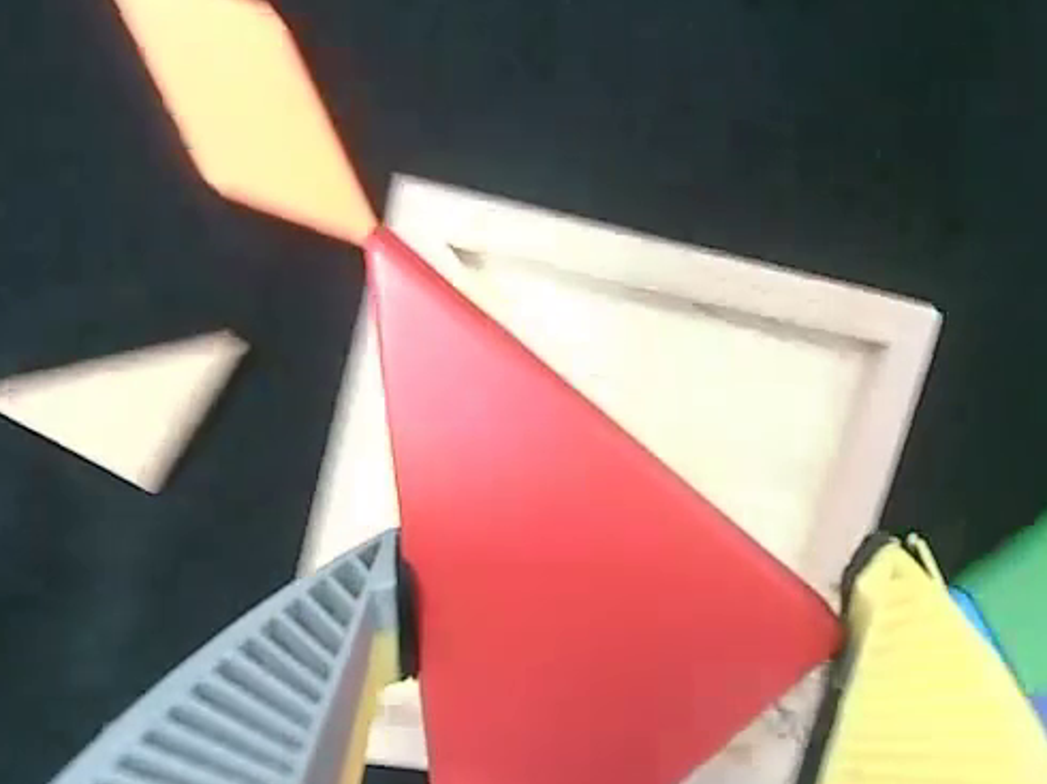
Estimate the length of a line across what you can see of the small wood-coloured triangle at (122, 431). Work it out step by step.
True span: about 2.5 cm
Edge pixels: (106, 357), (134, 485)
Span in pixels = sqrt((134 - 106)^2 + (485 - 357)^2) = 131 px
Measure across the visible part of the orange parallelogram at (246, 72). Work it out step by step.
True span: about 2.7 cm
Edge pixels: (166, 112), (295, 49)
Span in pixels = sqrt((295 - 166)^2 + (112 - 49)^2) = 144 px
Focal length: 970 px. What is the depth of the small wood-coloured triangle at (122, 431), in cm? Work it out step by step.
Depth = focal length * true span / span in pixels = 970 * 2.5 / 131 = 18.5 cm
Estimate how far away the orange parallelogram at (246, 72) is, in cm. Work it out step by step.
Depth = focal length * true span / span in pixels = 970 * 2.7 / 144 = 18.2 cm
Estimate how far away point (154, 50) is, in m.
0.176
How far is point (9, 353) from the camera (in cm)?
18.1
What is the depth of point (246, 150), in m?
0.182
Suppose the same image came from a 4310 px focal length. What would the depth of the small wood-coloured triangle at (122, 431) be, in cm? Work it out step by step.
Depth = focal length * true span / span in pixels = 4310 * 2.5 / 131 = 82.3 cm
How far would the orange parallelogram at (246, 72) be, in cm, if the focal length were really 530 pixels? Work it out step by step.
Depth = focal length * true span / span in pixels = 530 * 2.7 / 144 = 9.9 cm
